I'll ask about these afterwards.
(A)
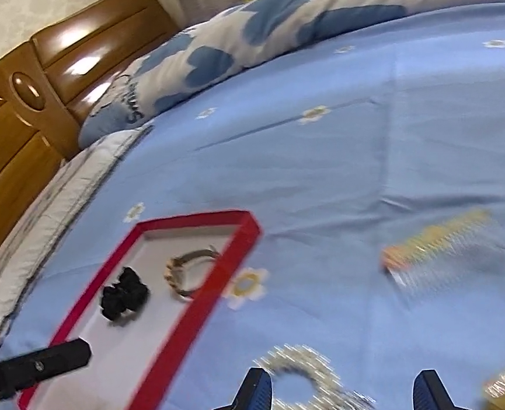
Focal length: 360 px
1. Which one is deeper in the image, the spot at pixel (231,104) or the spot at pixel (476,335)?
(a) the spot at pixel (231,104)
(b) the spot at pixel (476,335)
(a)
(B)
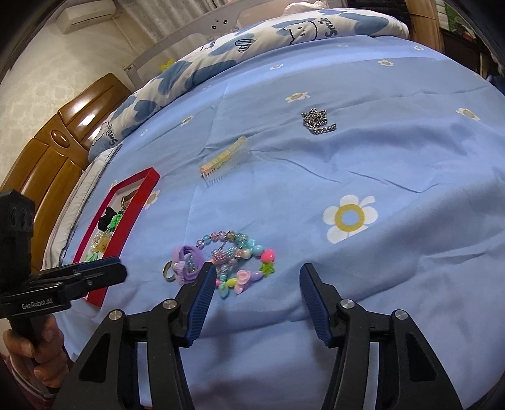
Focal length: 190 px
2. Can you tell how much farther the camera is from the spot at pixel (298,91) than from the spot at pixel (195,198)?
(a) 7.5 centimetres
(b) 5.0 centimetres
(a)
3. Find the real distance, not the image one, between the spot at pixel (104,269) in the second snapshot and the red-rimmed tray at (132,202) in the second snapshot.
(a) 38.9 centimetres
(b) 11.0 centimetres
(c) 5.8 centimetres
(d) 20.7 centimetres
(d)
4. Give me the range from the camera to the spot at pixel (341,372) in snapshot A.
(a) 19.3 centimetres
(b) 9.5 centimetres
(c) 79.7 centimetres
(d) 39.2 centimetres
(a)
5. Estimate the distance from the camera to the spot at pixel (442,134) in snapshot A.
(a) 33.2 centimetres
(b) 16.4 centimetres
(a)
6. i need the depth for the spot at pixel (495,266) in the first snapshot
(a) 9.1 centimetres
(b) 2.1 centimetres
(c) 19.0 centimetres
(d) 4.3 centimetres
(c)
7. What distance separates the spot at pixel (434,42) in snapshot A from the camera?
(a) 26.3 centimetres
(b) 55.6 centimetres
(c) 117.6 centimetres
(b)
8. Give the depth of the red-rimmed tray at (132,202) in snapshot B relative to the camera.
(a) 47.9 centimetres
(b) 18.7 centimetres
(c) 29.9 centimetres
(c)
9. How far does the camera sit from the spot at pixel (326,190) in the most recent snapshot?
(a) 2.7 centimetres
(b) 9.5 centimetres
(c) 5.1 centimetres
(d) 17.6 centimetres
(d)
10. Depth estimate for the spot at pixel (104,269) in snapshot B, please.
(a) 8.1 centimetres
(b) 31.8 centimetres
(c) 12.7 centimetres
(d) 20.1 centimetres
(c)
